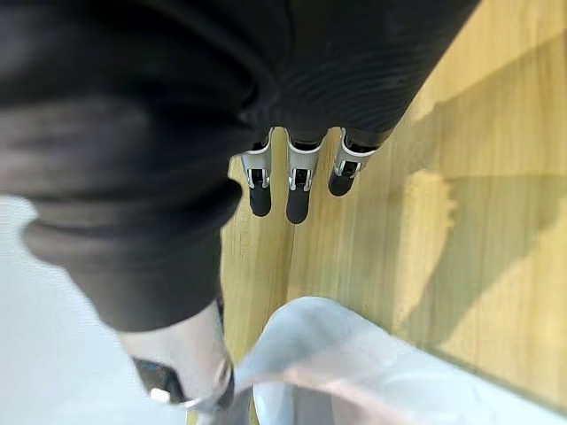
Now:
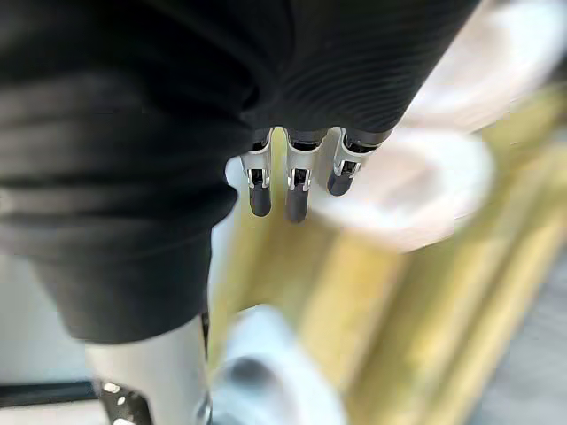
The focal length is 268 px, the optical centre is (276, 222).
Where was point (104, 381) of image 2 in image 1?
on the gripper
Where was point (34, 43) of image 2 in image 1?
on the gripper
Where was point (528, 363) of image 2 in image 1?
out of view
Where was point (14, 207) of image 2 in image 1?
moved
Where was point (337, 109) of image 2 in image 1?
on the gripper
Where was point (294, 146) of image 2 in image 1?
on the gripper
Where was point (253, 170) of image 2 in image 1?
on the gripper
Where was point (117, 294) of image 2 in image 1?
on the gripper
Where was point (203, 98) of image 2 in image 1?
on the gripper
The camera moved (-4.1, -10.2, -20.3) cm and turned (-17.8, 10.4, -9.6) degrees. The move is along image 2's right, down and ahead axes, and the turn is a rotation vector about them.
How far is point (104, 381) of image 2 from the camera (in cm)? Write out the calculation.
In image 1: it moves with the camera, so can't triangulate
Depth ≈ 5.6 cm
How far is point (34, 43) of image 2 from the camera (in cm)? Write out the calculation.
In image 1: it moves with the camera, so can't triangulate
Depth ≈ 3.2 cm
